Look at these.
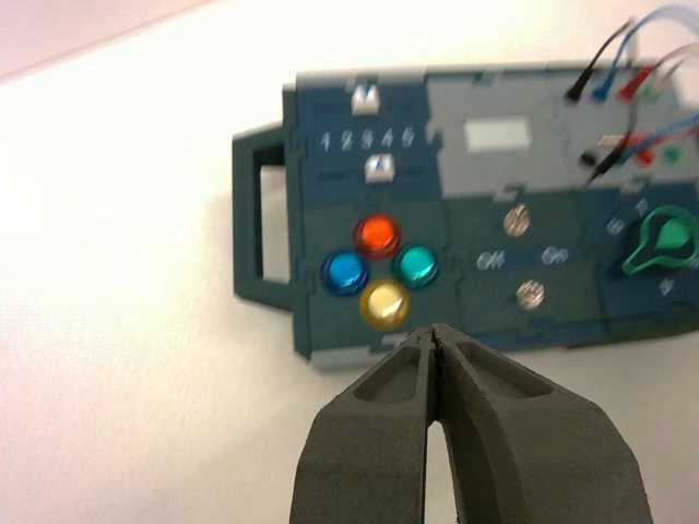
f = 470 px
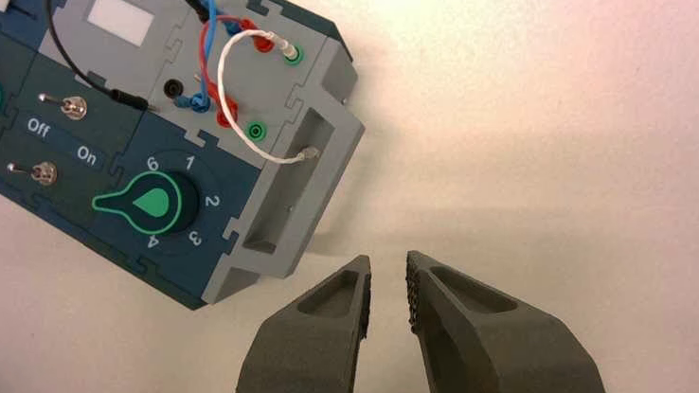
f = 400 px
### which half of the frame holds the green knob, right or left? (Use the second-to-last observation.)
Right

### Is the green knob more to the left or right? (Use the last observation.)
Left

